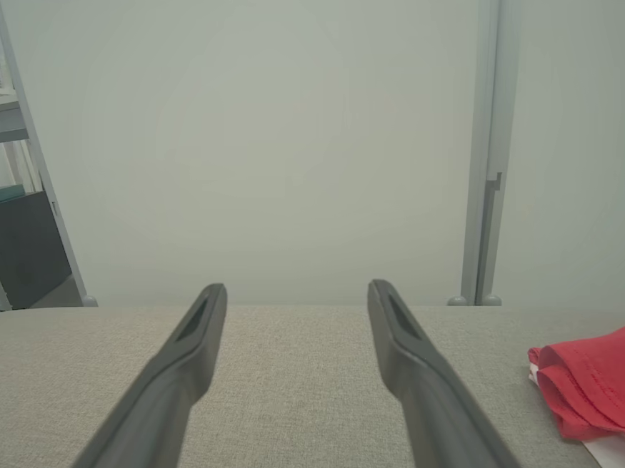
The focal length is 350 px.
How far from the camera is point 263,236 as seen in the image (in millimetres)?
798

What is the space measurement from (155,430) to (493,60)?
782 mm

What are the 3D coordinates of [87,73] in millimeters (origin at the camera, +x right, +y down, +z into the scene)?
(-484, -347, 747)

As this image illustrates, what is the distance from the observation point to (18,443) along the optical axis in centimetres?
29.0

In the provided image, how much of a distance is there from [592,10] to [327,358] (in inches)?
28.54

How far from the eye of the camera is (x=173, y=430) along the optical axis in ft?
0.214

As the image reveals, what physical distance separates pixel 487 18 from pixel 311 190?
43.4 centimetres

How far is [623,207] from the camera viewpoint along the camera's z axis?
66.9 cm

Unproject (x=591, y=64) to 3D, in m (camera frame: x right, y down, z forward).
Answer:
(0.479, -0.291, 0.635)

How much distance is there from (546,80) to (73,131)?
973 millimetres

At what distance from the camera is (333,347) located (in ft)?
1.287

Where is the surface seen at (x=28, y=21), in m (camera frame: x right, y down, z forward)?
(-0.600, -0.452, 0.722)

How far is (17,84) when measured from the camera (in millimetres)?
767

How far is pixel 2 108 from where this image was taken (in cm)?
82.1

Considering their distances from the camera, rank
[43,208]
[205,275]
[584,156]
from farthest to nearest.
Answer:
[43,208] → [205,275] → [584,156]

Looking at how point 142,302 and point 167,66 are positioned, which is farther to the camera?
point 142,302

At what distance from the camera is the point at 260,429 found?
281 mm

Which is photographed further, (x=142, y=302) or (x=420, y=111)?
(x=142, y=302)

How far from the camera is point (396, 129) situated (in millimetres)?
709

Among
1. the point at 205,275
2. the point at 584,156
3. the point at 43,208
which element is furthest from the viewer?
the point at 43,208

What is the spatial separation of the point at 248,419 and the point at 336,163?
55.1cm

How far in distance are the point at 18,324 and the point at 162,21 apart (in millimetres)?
626

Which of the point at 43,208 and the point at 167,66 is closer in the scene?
the point at 167,66
